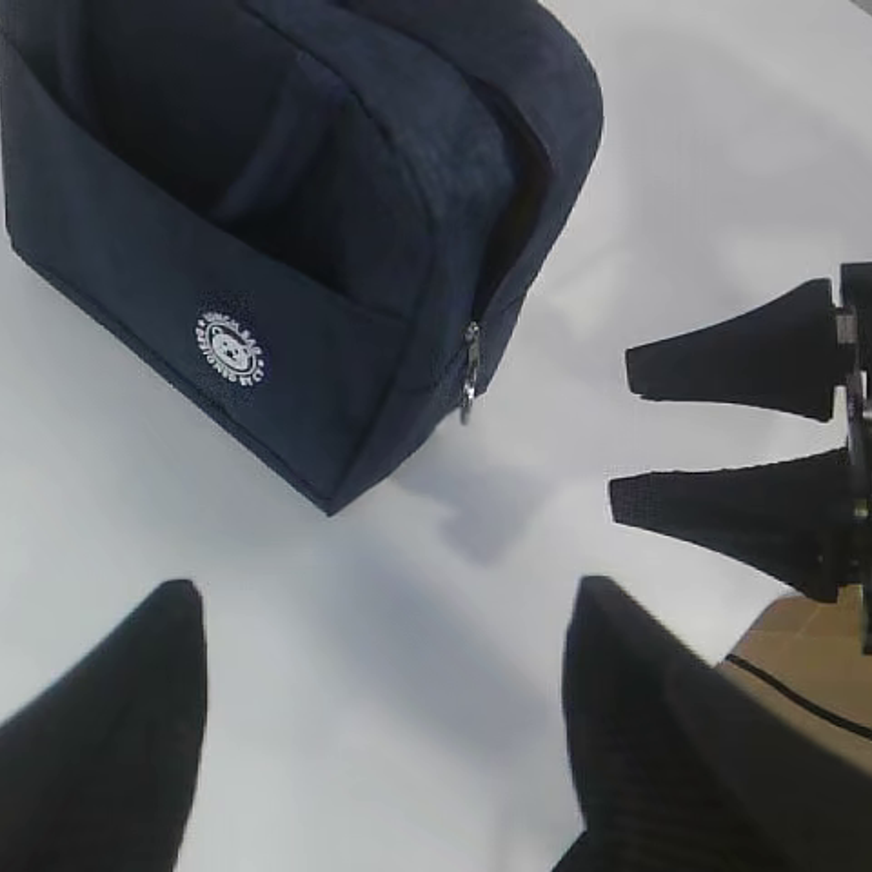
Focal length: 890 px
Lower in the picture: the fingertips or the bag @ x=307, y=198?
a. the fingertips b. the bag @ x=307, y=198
a
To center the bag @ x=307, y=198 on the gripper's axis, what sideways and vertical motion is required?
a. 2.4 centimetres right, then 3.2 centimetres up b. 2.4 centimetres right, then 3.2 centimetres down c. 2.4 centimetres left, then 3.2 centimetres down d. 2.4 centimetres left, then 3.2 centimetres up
d
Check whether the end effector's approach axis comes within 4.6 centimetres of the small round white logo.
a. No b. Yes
a
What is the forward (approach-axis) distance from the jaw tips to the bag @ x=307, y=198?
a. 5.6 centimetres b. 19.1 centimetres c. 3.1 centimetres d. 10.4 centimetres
b
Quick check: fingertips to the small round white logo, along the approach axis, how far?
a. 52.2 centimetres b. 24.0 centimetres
b
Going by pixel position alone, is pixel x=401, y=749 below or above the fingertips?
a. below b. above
a
